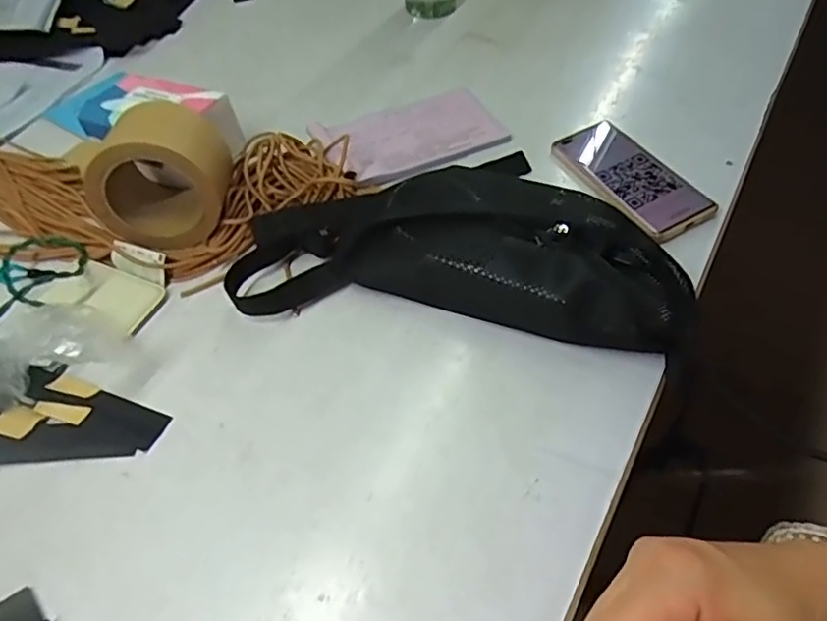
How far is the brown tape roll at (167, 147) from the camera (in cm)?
53.0
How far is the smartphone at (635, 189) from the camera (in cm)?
58.5
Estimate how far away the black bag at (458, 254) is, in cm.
49.6
